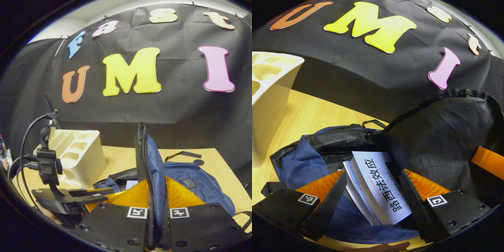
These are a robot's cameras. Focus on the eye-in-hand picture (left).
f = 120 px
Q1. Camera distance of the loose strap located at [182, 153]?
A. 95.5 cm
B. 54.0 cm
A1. B.

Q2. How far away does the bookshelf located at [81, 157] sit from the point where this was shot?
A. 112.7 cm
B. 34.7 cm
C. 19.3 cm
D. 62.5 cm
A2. B.

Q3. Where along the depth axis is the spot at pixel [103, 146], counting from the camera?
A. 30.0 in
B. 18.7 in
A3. A.

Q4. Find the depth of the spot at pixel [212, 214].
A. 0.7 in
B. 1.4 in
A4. B.

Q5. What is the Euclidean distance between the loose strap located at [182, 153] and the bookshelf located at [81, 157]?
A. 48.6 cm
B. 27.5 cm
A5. A.

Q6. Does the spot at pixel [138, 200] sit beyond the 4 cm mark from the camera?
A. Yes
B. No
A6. A.

